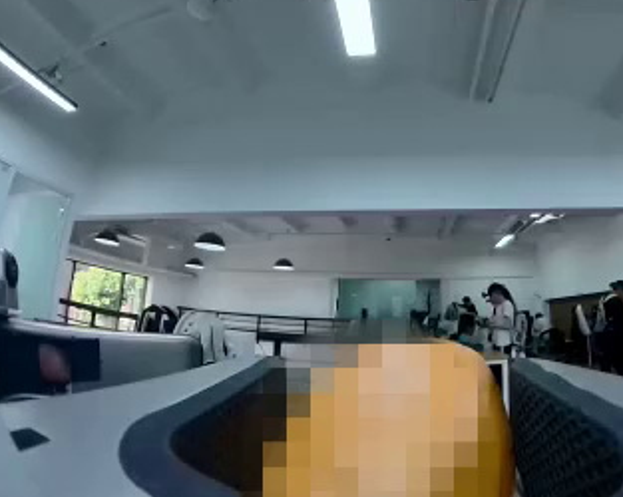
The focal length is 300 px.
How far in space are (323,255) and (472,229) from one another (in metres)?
3.617

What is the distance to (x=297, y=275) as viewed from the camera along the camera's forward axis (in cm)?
727.9

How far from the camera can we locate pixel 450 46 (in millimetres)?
2271

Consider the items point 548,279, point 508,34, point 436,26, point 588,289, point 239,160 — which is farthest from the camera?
point 548,279

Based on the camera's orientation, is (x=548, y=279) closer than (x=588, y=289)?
No

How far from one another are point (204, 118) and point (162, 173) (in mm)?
868

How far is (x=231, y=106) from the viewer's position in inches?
141.10

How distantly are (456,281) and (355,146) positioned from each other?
4794mm

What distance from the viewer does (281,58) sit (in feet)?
9.634

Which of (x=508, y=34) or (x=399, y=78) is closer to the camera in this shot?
(x=508, y=34)

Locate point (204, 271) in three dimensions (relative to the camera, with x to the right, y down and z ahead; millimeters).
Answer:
(-2805, 611, 8042)

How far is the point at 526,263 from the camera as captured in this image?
19.156ft

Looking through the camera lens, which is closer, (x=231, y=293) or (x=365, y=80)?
(x=365, y=80)

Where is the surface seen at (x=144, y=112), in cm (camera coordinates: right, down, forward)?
(-252.0, -188.6, 408.2)

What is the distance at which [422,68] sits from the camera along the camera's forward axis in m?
2.645

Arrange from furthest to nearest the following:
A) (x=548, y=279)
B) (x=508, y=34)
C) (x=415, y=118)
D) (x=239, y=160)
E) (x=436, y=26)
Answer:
(x=548, y=279) > (x=239, y=160) > (x=415, y=118) > (x=436, y=26) > (x=508, y=34)

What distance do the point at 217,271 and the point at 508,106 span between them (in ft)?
23.938

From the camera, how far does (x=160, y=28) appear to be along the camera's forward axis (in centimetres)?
268.1

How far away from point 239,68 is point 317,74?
89.1 centimetres

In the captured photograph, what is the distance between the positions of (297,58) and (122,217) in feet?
9.819

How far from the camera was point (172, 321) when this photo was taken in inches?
83.79

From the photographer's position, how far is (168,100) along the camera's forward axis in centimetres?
396.6

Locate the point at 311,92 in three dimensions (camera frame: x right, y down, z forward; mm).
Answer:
(-61, -1796, 3261)
